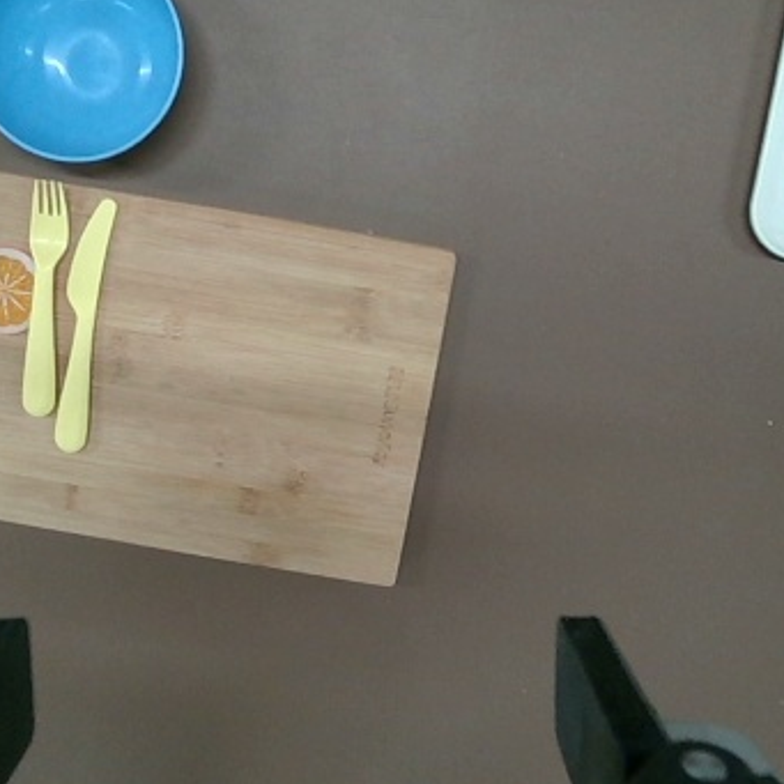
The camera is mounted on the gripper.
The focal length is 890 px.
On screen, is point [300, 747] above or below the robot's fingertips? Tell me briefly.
In the shot, point [300, 747] is below the robot's fingertips.
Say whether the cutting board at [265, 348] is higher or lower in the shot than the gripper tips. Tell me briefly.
The cutting board at [265, 348] is higher in the shot.
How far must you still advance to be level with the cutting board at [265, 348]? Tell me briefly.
Close to 0.440 meters.
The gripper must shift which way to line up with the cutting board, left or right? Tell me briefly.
Left, no doubt.
